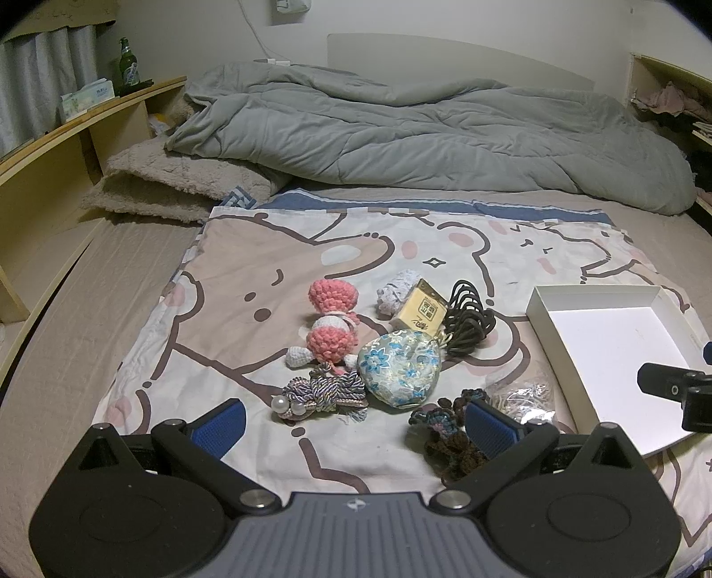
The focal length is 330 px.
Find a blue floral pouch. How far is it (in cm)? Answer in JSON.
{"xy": [399, 366], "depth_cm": 35.4}
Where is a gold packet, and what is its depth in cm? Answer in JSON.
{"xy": [423, 311], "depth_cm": 40.4}
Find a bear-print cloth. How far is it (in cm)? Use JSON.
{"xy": [218, 334], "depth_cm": 42.7}
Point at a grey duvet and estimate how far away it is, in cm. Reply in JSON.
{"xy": [334, 127], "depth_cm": 71.5}
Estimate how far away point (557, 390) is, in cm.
35.2
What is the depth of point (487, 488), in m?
0.063
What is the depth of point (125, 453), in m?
0.068
